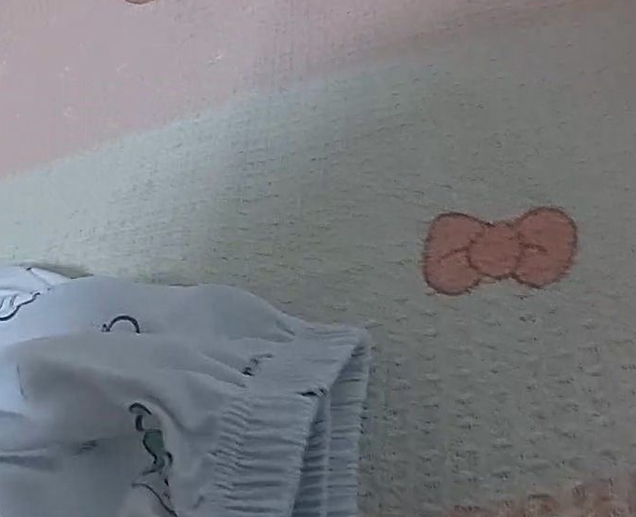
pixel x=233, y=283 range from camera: 8.1 inches.
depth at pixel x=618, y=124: 7.6 inches.
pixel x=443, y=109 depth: 8.8 inches.
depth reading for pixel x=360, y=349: 6.4 inches.
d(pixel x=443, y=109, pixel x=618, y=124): 2.8 inches.
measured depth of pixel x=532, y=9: 9.8 inches.
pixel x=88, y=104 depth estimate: 13.3 inches.
